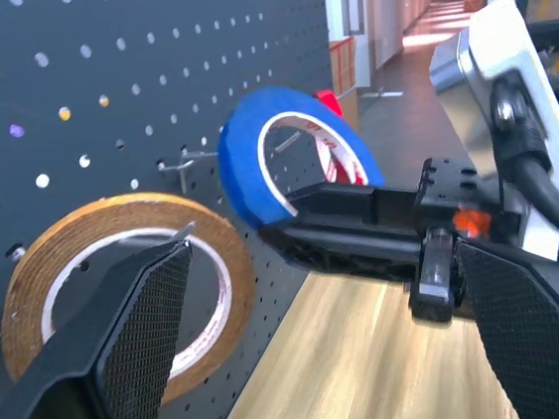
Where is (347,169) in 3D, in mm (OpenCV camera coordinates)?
(41, -24, 238)

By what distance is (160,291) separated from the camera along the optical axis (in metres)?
0.083

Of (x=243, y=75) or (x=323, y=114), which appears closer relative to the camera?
(x=323, y=114)

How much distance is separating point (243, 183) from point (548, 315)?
13.4 centimetres

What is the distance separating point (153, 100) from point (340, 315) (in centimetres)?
29.3

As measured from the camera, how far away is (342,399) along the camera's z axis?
1.077 feet

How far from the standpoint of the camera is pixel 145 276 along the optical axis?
3.01 inches

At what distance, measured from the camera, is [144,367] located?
7.2 centimetres

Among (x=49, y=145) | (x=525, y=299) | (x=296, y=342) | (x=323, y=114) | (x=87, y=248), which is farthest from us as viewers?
(x=296, y=342)

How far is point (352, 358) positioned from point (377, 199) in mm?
226

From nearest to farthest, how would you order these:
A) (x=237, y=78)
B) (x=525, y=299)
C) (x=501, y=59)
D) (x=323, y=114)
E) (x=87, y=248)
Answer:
(x=525, y=299), (x=501, y=59), (x=87, y=248), (x=323, y=114), (x=237, y=78)

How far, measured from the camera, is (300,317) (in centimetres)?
42.4

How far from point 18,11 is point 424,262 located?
0.609 ft

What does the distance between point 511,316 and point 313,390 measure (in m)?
0.297

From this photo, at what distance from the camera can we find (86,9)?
18.8 centimetres

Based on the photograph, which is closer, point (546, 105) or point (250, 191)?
point (546, 105)

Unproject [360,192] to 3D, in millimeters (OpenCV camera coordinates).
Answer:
(40, -8, 189)

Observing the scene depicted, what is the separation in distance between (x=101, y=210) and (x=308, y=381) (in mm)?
270

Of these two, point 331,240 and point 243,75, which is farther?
point 243,75

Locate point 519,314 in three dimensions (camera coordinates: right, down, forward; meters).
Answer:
(0.048, 0.021, 0.075)

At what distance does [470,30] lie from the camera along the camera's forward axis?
12.4cm

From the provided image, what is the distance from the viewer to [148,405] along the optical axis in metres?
0.073

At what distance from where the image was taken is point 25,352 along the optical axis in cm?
14.9
